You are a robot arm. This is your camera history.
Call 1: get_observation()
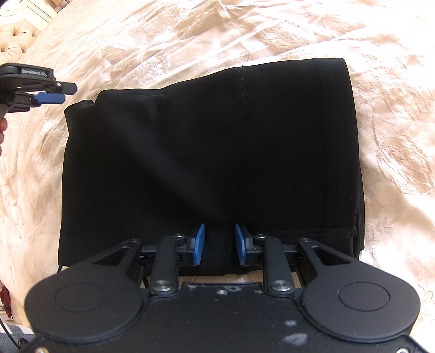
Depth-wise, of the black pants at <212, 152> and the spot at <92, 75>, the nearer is the black pants at <212, 152>.
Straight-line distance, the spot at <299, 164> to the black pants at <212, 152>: 6.2 centimetres.
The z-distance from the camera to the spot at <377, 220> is 12.2 centimetres.
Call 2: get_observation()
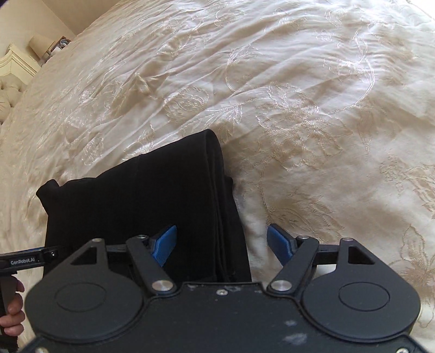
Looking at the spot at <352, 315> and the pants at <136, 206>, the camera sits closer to the spot at <352, 315>.
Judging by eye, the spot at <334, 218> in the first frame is 11.7 centimetres from the camera.
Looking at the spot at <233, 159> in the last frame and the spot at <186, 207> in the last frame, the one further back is the spot at <233, 159> in the last frame.
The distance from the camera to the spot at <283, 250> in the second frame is 9.5 centimetres.
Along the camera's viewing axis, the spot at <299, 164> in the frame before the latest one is 12.8 centimetres out.
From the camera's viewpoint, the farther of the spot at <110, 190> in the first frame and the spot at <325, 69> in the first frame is the spot at <110, 190> in the first frame.
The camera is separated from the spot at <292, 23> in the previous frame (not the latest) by 17.3 centimetres.
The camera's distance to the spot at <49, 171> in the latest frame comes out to 30.0 centimetres.
